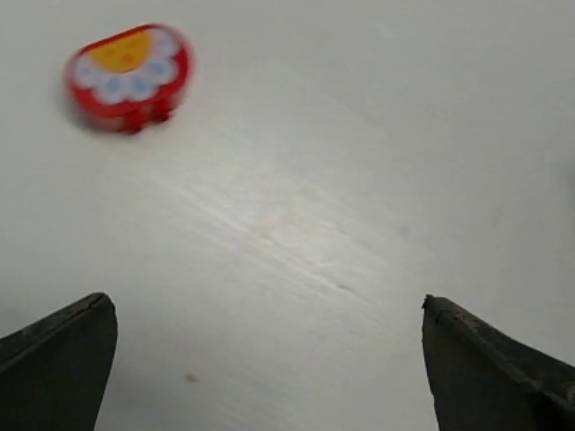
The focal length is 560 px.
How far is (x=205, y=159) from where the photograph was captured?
31.7cm

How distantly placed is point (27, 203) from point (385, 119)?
8.32 inches

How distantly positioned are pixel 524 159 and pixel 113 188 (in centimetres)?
25.9

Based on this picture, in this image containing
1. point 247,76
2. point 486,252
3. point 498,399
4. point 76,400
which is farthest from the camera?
point 486,252

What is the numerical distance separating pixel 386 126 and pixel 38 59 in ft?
0.66

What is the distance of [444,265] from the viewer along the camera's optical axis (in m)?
0.34

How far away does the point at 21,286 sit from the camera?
0.29 meters

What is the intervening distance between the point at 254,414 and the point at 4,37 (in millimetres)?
247

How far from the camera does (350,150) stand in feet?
1.10

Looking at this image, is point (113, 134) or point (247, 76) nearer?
point (113, 134)

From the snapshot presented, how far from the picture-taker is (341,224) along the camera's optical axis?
1.085 ft

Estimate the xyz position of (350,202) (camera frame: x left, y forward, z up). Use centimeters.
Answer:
(-3.8, 33.3, 0.8)

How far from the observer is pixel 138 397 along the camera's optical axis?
295 mm

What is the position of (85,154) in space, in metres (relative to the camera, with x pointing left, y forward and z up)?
(0.110, 0.302, 0.033)

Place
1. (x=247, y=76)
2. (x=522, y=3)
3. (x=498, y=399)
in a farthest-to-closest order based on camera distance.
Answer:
(x=522, y=3) > (x=247, y=76) > (x=498, y=399)

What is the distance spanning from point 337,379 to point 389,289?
0.204 ft

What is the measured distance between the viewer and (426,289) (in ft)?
1.11

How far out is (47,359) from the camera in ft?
0.35

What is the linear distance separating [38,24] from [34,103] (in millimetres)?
44

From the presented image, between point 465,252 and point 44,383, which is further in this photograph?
point 465,252

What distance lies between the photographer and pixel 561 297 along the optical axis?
360mm

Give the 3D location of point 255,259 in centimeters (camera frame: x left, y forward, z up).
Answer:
(1.8, 31.7, -2.6)

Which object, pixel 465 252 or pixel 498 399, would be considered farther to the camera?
pixel 465 252
